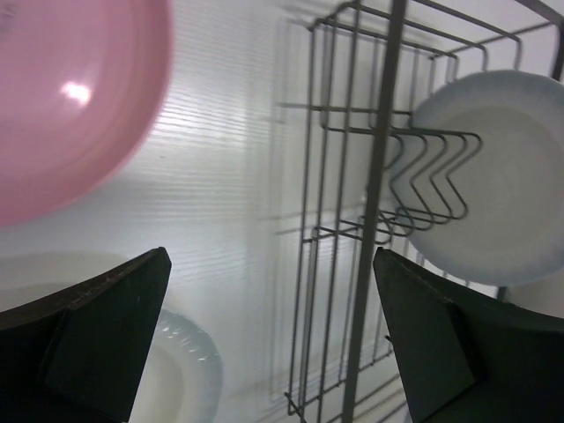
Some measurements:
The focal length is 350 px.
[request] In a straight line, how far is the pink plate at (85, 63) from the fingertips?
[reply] Approximately 146 mm
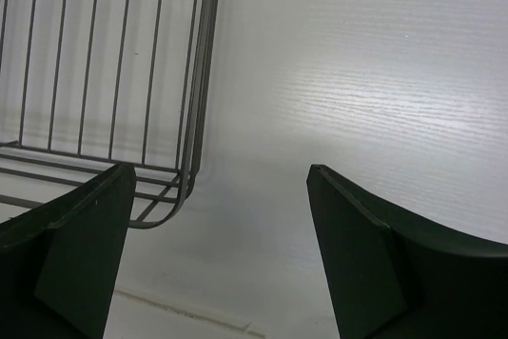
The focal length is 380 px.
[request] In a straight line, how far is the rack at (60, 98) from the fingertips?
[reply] Approximately 249 mm
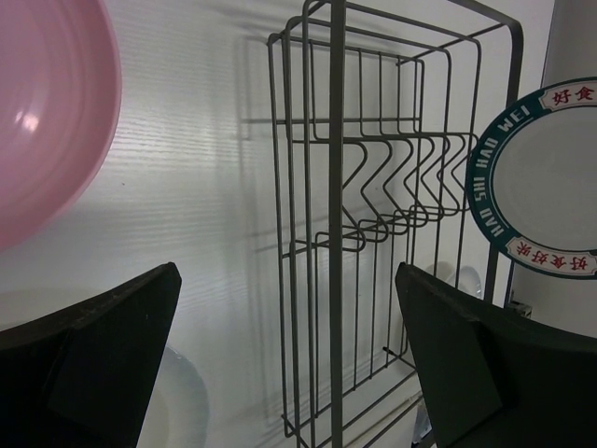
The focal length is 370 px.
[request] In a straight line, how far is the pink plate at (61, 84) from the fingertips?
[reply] Approximately 168 mm
